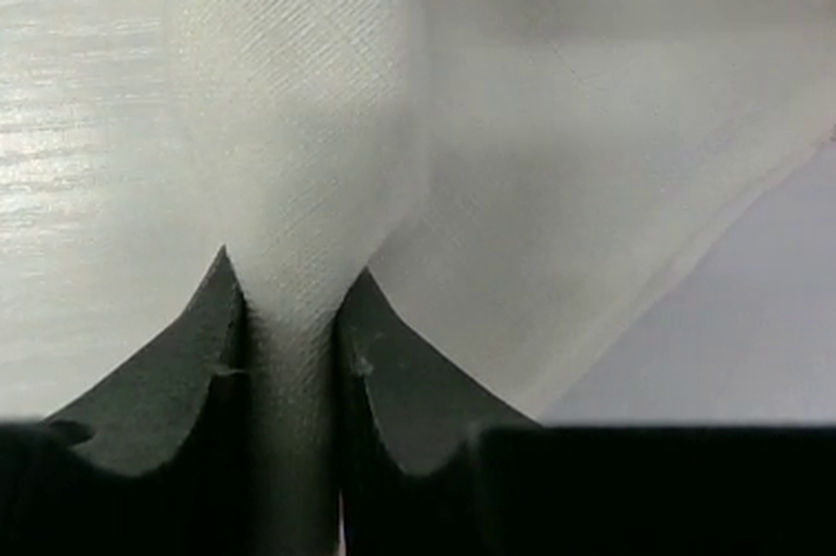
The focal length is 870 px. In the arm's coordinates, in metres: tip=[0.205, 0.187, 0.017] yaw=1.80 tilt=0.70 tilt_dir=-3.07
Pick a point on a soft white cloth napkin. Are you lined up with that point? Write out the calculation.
Soft white cloth napkin: pixel (451, 89)
Where the gripper would land, going straight down: (290, 273)
Offset right in the image ~ 0.031 m
Offset up in the image ~ 0.030 m
Image right, in the arm's axes = (cos(yaw), sin(yaw)) = (cos(1.80), sin(1.80)) = (-0.227, 0.974)
Image up, in the arm's axes = (-sin(yaw), cos(yaw)) = (-0.974, -0.227)
Move = offset right * image right + offset up * image up = 0.031 * (-0.227, 0.974) + 0.030 * (-0.974, -0.227) = (-0.036, 0.023) m
Target = tip + move = (0.205, 0.187) + (-0.036, 0.023) = (0.169, 0.210) m
Length of the move = sqrt((-0.036)**2 + 0.023**2) = 0.043 m
Lined up (within 0.02 m)? 0.043 >= 0.02, so no
